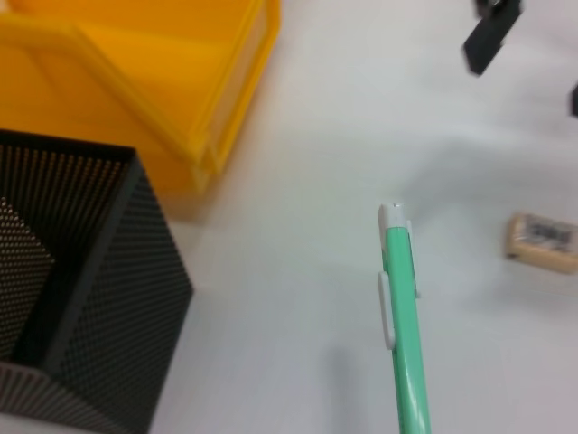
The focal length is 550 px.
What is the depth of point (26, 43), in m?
0.20
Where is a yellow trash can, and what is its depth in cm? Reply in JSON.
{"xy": [181, 54], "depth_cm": 34.8}
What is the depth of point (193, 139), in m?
0.23
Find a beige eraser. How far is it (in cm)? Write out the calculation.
Pixel: (542, 242)
Opposite edges: (537, 267), (549, 219)
Span in pixels = sqrt((549 - 537)^2 + (267 - 219)^2) = 49 px
Physical span: about 2.4 cm
Distance = focal length * physical span / span in pixels = 550 * 2.4 / 49 = 26.9 cm
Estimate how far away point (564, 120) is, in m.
0.31
